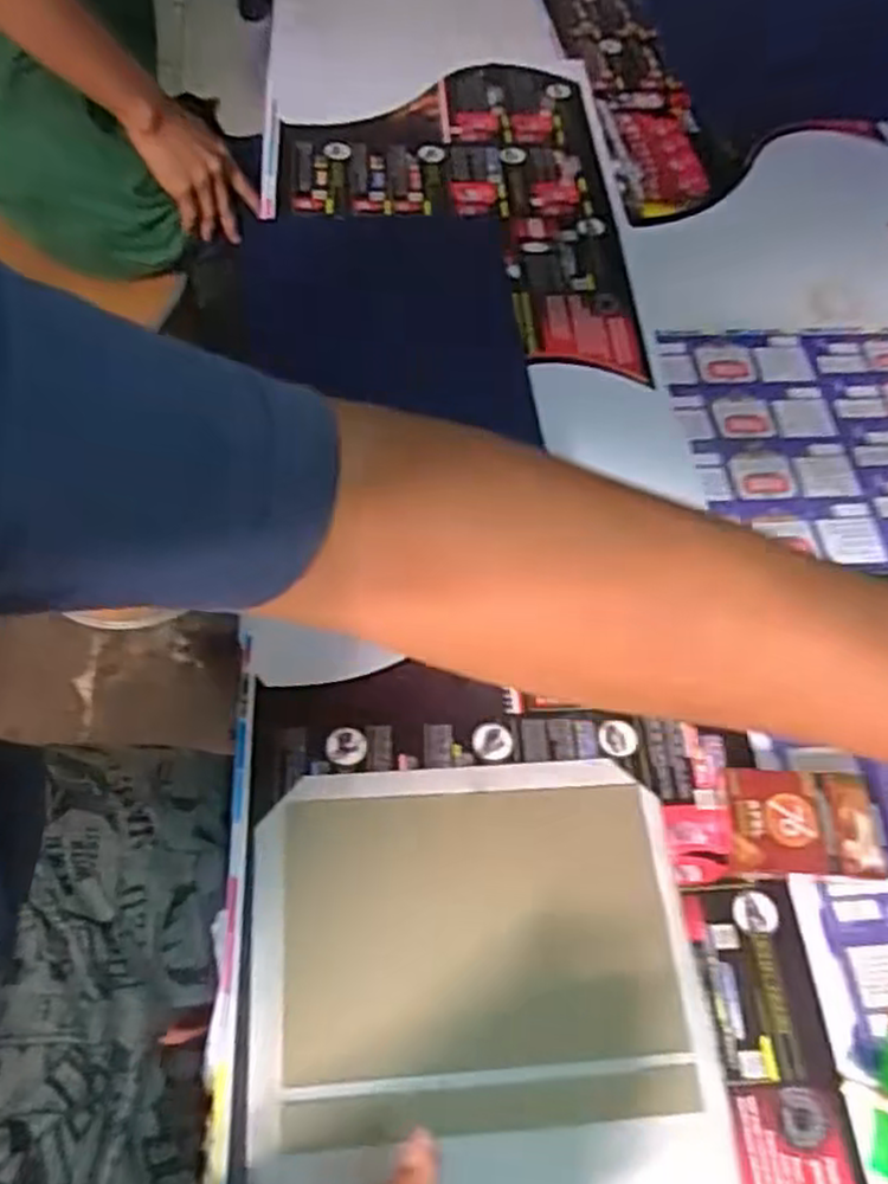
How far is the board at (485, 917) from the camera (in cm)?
47.2
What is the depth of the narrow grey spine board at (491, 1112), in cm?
42.5
